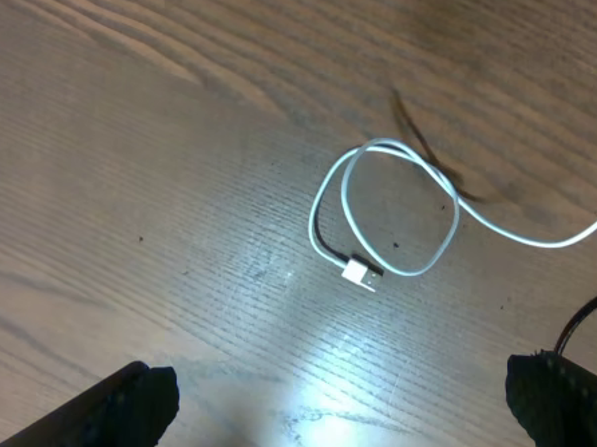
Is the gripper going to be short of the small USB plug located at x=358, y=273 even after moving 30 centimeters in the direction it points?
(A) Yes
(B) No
B

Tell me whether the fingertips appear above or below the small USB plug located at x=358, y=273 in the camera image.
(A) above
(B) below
B

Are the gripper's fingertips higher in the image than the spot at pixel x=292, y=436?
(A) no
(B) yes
B

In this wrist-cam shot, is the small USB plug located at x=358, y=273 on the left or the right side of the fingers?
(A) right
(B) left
A

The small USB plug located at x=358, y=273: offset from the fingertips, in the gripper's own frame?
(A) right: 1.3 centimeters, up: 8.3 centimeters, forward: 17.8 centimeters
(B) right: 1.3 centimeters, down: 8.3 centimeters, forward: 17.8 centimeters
B

